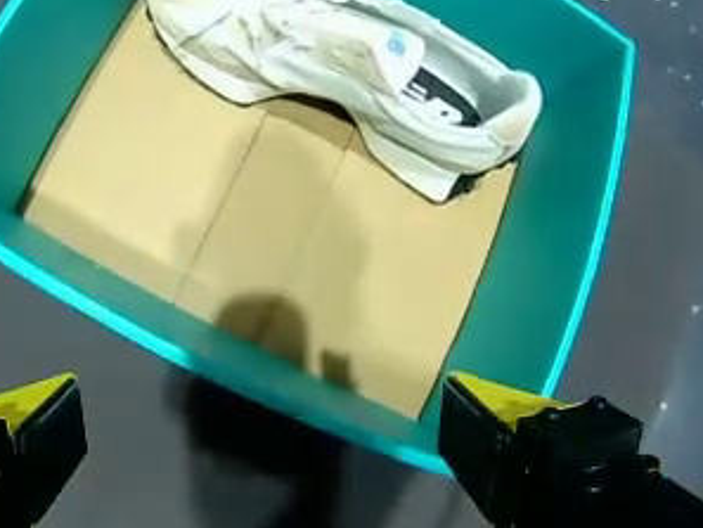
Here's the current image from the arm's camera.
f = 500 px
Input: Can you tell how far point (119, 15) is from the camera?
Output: Approximately 331 millimetres.
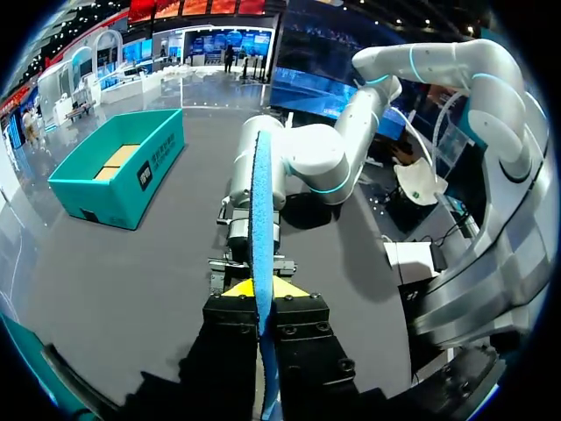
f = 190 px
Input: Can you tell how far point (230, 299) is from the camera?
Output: Approximately 84 millimetres.
